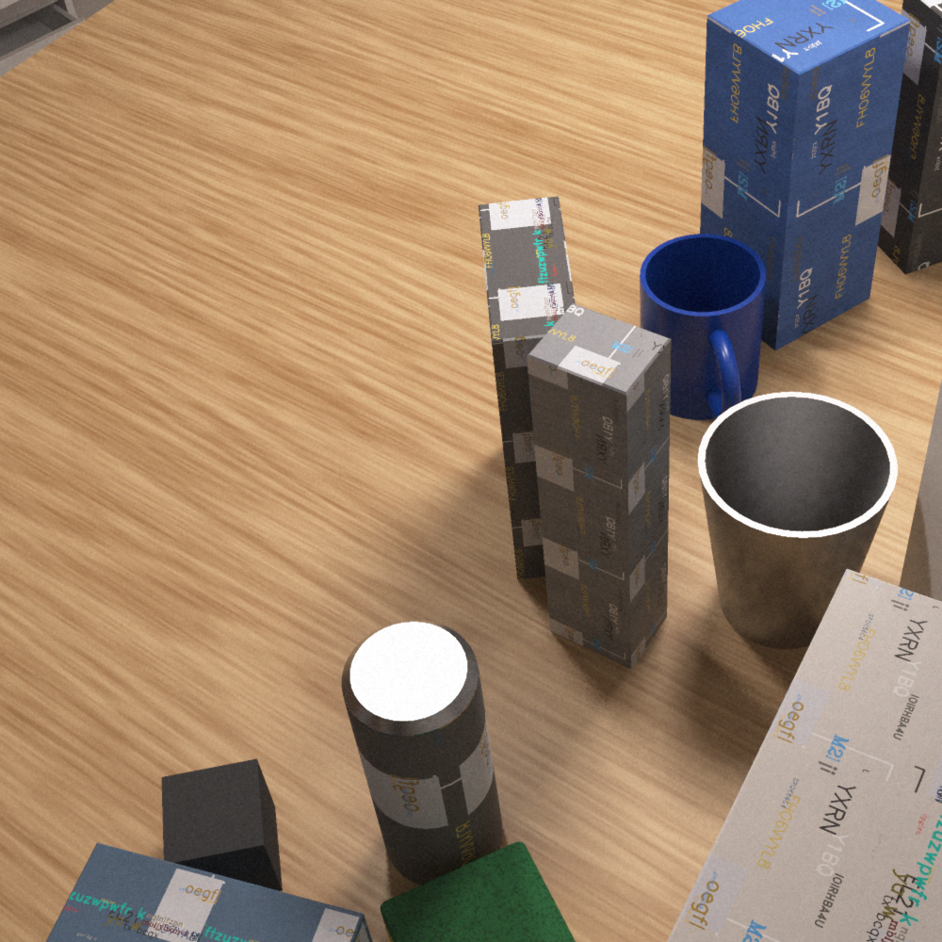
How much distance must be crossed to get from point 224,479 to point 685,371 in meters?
0.261

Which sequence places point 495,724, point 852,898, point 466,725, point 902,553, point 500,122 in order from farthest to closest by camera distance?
point 500,122 > point 902,553 > point 495,724 > point 466,725 > point 852,898

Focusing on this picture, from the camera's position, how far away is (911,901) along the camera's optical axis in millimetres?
321

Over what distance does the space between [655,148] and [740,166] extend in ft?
0.671

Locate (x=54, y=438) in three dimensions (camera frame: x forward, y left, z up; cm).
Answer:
(85.6, 24.2, 1.9)

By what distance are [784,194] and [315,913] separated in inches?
17.08

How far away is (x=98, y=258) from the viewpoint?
3.159ft

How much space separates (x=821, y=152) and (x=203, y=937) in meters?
0.485

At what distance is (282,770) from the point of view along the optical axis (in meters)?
0.695

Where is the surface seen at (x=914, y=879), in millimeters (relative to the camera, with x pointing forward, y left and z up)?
(324, -97, -90)

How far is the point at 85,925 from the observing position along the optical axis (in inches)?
22.73

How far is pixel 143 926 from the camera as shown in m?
0.575

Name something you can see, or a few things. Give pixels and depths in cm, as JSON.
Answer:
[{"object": "can", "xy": [424, 746], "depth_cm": 55.6}, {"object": "block", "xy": [222, 823], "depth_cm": 63.1}]

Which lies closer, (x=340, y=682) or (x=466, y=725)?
(x=466, y=725)

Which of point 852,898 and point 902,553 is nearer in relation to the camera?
point 852,898

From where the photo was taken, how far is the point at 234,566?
2.559 feet

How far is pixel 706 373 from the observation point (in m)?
0.792

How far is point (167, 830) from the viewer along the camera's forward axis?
2.071 feet
